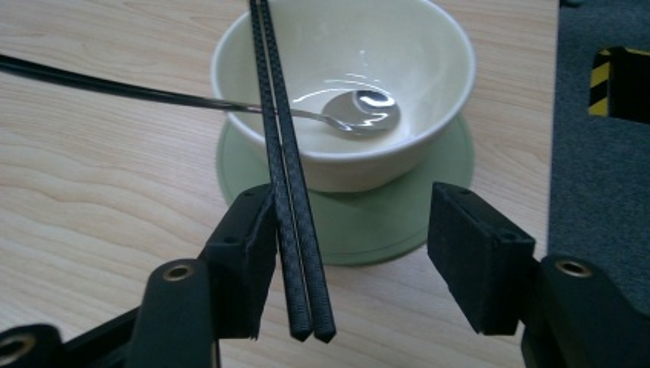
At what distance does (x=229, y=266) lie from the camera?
0.068m

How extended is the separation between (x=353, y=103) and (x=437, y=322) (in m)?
0.126

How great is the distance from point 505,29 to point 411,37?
0.436 ft

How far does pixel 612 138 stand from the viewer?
3.205 ft

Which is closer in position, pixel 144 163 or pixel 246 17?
pixel 246 17

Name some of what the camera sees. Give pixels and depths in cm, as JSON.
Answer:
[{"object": "metal spoon", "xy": [361, 108], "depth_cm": 19.7}, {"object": "green saucer", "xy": [384, 223], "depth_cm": 18.4}, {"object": "cream bowl", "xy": [345, 75], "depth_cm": 21.4}]

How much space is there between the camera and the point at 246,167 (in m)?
0.207

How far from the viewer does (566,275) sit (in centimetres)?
6.2

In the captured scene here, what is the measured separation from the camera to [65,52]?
27.9 cm

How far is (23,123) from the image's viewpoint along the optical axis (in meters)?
0.240

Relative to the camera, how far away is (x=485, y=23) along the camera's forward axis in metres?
0.272

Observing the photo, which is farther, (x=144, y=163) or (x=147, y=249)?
(x=144, y=163)

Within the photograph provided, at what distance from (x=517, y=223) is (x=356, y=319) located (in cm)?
10.4

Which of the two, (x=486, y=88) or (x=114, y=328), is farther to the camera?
(x=486, y=88)

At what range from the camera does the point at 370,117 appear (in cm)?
19.7

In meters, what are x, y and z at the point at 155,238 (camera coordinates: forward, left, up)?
(0.189, 0.096, -0.031)

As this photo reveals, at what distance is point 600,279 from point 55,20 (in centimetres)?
41.7

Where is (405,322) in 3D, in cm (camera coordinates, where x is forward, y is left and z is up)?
(16.0, -3.9, -6.7)
